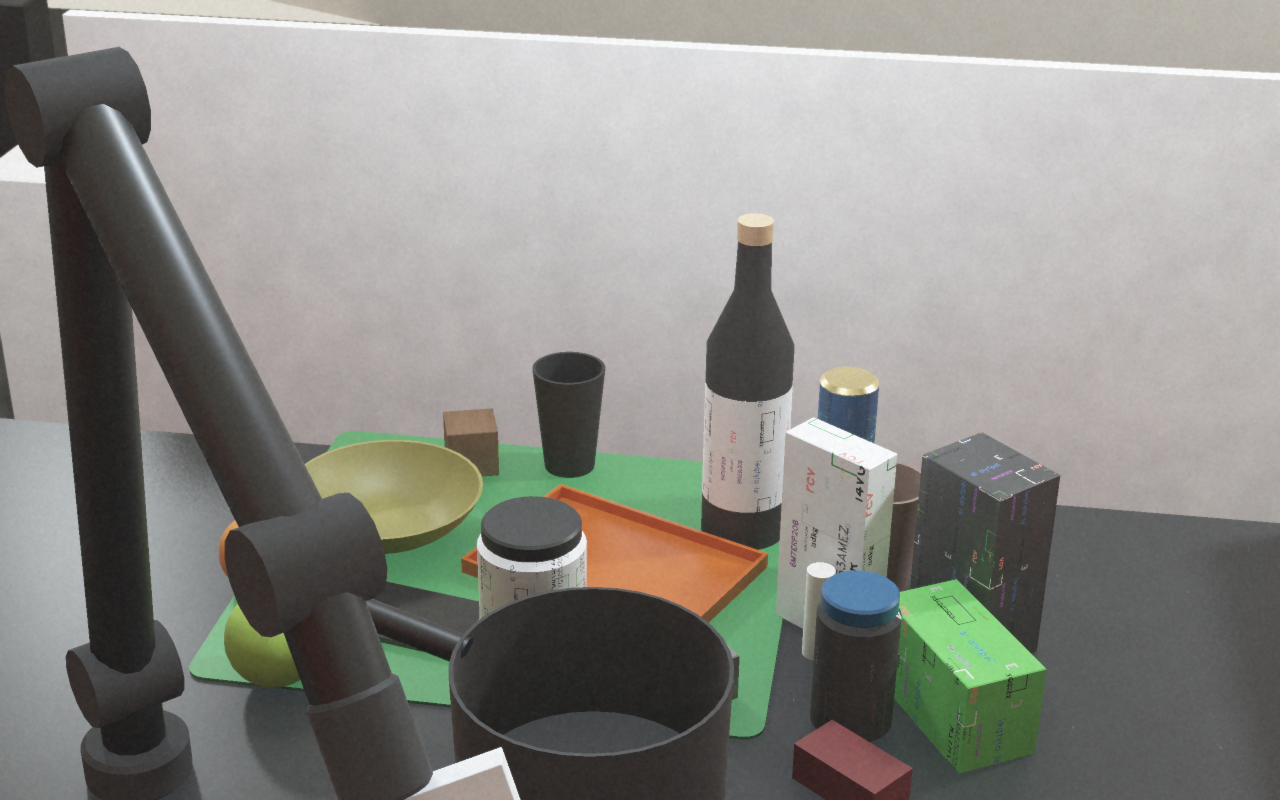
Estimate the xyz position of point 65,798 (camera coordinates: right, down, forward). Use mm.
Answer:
(-417, 290, 1335)

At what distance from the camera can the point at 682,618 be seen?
135.4 cm

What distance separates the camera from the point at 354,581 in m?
0.947

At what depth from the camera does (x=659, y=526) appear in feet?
5.442

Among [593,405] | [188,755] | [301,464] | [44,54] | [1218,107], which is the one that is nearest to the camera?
[301,464]

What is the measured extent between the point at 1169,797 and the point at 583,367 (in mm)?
679

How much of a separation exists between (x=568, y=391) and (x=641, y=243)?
13.76 inches

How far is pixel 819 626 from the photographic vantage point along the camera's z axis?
1369mm

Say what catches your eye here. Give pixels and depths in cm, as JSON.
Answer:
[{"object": "cup", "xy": [569, 410], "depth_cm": 170.6}, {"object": "block", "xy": [474, 438], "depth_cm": 172.8}]

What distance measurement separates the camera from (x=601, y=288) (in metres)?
2.028

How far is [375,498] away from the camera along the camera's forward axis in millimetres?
1701

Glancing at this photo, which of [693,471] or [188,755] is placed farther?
[693,471]

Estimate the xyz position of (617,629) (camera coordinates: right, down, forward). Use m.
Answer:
(-0.017, 0.173, 1.387)

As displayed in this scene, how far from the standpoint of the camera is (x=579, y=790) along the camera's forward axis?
1213mm

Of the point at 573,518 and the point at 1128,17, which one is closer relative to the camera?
the point at 573,518

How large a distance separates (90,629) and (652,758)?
403 millimetres

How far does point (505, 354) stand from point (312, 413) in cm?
25.3

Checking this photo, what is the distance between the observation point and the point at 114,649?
1276mm
